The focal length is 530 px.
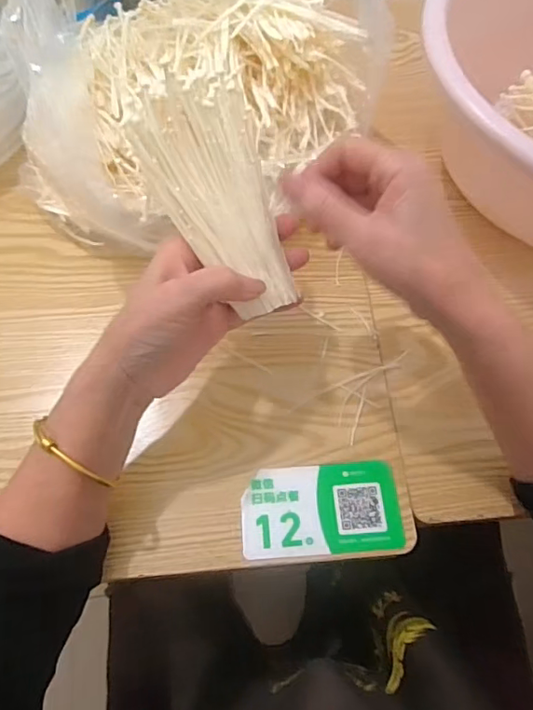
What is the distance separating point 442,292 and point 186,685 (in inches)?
11.65

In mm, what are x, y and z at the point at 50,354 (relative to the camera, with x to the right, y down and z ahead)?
(-171, 0, 420)

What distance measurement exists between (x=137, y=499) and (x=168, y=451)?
0.129ft

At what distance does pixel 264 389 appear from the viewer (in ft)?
1.321

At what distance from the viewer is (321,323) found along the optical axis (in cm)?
42.9

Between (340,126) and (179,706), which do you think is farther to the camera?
(340,126)

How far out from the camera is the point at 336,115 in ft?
1.450

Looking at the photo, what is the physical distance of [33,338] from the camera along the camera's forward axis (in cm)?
42.7

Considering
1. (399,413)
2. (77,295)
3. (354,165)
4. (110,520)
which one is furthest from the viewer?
(77,295)

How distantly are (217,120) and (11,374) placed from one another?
252mm

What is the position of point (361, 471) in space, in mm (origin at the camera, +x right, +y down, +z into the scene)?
(68, 83, 379)

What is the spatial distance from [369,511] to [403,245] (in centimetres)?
18.9

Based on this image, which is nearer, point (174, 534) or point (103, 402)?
point (103, 402)

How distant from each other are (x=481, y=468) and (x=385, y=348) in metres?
0.113

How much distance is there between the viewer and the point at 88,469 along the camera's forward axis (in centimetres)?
30.4

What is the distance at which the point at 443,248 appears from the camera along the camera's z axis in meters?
0.270

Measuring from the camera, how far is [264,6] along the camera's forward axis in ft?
1.362

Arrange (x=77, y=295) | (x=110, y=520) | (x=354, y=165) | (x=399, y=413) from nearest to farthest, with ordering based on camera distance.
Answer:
(x=354, y=165) → (x=110, y=520) → (x=399, y=413) → (x=77, y=295)

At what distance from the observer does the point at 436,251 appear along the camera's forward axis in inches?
10.66

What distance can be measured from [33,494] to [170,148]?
0.213 meters

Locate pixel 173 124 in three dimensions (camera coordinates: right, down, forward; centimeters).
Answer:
(-5.2, -13.1, 29.9)

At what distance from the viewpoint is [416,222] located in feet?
0.891

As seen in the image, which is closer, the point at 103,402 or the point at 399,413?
the point at 103,402
